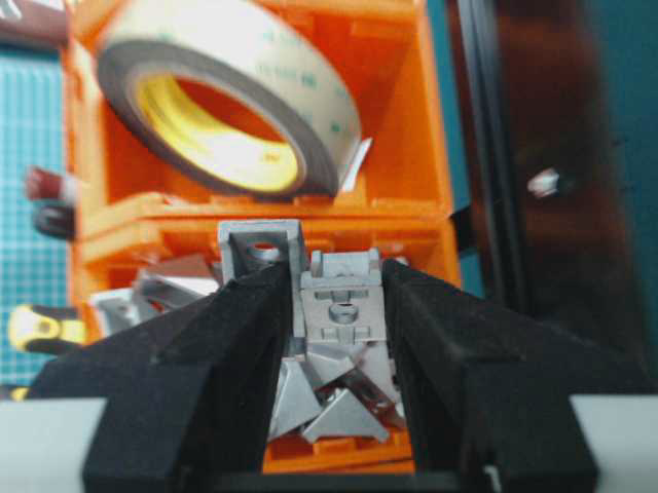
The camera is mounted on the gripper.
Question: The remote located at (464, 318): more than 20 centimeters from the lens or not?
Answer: can't see any remote

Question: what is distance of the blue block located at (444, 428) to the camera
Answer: can't see any blue block

Question: Locate the tape roll and estimate the distance from the camera (cm).
Answer: (230, 107), 33.6 centimeters

Question: From where this photo was taken, how far away is the spot at pixel (266, 138)?
Answer: 33.8 centimeters

